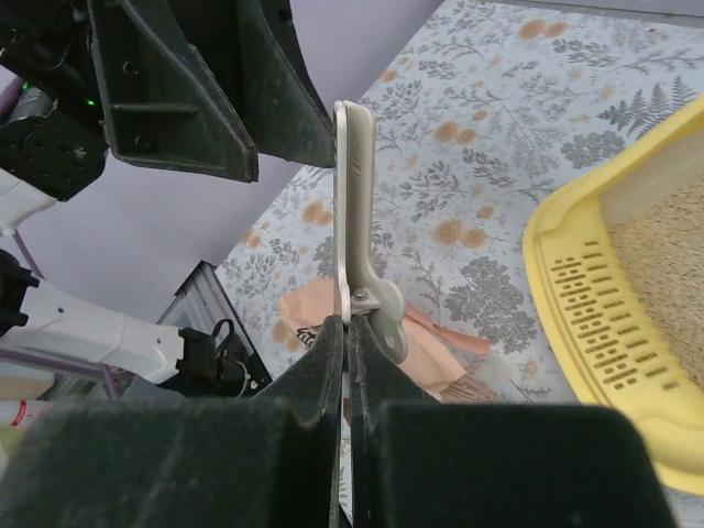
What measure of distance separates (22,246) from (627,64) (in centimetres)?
91.6

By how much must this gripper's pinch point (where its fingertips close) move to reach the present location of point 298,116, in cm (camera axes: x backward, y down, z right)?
(-3.8, -8.6, -2.2)

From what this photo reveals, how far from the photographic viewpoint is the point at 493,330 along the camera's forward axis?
0.49 metres

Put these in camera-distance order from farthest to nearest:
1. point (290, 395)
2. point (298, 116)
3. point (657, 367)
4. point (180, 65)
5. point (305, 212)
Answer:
point (305, 212) > point (657, 367) > point (298, 116) > point (180, 65) > point (290, 395)

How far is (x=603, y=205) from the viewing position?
0.41 metres

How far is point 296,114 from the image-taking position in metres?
0.19

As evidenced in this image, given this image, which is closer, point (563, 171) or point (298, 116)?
point (298, 116)

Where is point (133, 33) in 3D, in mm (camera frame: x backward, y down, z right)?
(-177, -97, -91)

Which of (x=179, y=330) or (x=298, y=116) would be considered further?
(x=179, y=330)

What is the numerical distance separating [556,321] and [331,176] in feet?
1.68

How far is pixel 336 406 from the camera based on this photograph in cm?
7.5

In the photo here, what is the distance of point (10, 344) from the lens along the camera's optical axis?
44.3 centimetres

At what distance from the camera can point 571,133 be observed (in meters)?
0.54

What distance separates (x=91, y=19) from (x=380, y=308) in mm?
162

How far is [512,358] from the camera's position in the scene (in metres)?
0.47

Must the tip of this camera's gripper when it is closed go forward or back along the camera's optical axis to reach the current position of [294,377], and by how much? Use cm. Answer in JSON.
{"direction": "back", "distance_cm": 5.9}

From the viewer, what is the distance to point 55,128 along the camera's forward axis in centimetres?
26.1

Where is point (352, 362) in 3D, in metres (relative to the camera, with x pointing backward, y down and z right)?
(-0.100, 0.022, 0.000)

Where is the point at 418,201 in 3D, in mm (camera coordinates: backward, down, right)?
(-642, -99, 98)

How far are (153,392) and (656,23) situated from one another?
0.98 m

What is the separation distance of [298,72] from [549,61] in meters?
0.57

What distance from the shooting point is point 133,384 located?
86.8cm

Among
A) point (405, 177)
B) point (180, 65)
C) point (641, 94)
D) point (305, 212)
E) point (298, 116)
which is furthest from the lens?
point (305, 212)

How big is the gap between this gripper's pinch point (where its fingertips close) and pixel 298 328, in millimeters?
279

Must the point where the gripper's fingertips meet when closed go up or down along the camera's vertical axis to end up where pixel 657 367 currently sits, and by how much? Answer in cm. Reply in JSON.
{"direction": "down", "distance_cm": 5.5}

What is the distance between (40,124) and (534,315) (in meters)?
0.47

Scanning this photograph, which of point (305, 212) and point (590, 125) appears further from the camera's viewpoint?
point (305, 212)
